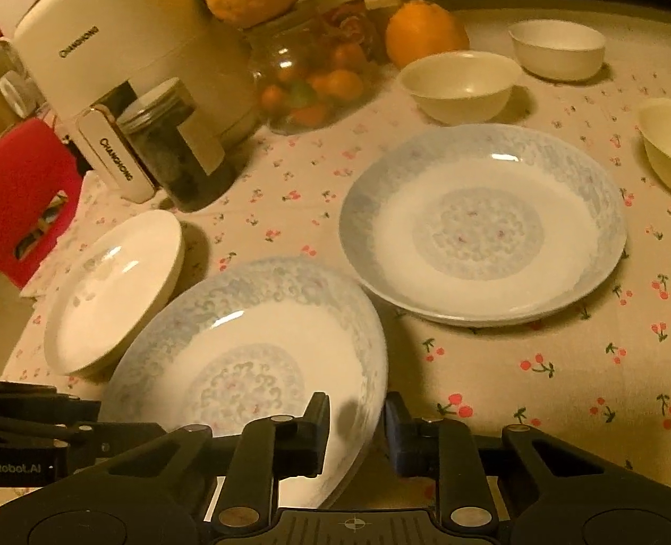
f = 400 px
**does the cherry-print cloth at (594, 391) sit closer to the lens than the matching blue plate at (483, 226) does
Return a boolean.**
true

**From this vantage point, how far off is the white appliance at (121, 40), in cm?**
It's roughly 30 centimetres from the lens.

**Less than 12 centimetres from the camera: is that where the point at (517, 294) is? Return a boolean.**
false

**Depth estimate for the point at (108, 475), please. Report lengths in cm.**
About 6 centimetres from the camera.

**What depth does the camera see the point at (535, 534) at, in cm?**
Approximately 5 centimetres.

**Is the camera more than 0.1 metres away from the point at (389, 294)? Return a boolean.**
true

